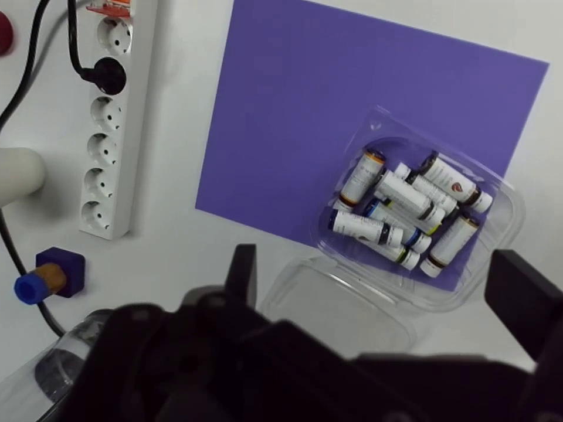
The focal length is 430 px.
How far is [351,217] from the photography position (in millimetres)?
459

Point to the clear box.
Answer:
(516,218)

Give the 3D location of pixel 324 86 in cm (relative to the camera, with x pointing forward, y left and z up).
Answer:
(46.7, -4.6, 13.6)

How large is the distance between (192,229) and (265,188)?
11.4 centimetres

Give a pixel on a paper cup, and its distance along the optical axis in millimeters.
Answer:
(13,176), 522 millimeters

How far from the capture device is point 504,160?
44.7 centimetres

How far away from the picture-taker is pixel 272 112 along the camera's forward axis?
48.8 centimetres

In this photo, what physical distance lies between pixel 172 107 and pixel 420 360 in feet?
1.555

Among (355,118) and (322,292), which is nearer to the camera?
(355,118)

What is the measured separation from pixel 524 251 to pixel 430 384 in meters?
0.449

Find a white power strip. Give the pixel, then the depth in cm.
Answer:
[136,129], 51.9 cm

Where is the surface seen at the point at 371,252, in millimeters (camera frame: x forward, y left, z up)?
(502, -106, -49)

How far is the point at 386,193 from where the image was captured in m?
0.441

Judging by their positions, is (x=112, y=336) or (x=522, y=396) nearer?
(x=522, y=396)

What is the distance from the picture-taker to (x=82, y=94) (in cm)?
53.3

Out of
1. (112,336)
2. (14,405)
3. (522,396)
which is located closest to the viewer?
(522,396)

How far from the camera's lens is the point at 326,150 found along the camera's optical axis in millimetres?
486

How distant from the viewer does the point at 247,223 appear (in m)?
0.532

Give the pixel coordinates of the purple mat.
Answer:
[280,116]

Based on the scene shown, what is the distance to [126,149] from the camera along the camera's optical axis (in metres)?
0.515

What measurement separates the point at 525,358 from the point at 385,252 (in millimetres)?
217
